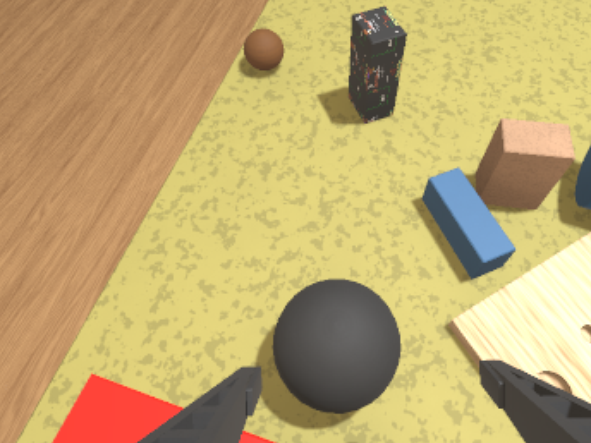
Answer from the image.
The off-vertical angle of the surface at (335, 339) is 80°.
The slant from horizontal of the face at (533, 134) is 0°.
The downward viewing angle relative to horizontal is 61°.
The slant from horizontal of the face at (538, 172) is 90°.
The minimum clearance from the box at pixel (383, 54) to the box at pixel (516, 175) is 81mm.
